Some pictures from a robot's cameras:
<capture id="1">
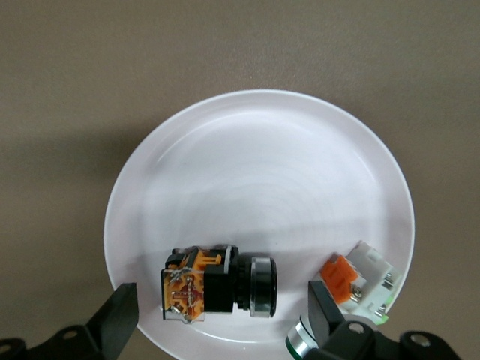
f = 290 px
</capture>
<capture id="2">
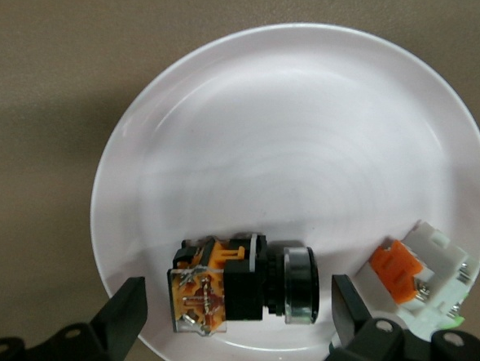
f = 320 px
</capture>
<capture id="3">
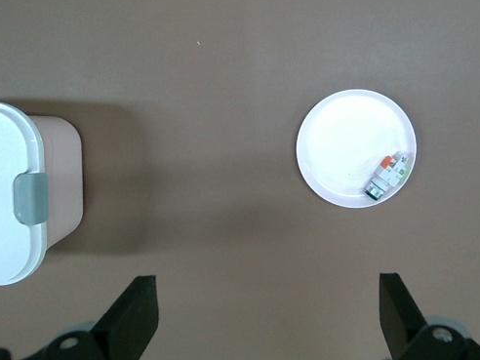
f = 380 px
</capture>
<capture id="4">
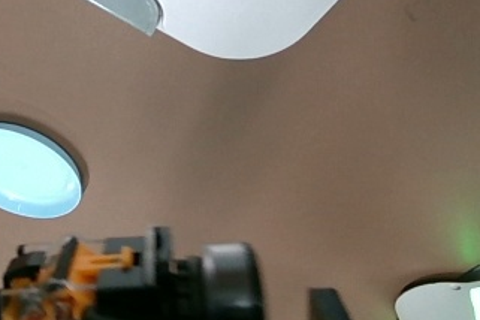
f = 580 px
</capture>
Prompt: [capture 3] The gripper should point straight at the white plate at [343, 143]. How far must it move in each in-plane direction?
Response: right 3.7 inches; up 0.4 inches

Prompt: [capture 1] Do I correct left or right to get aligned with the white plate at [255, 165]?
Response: right

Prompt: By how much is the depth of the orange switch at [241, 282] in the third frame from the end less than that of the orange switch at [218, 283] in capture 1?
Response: 1.0 inches

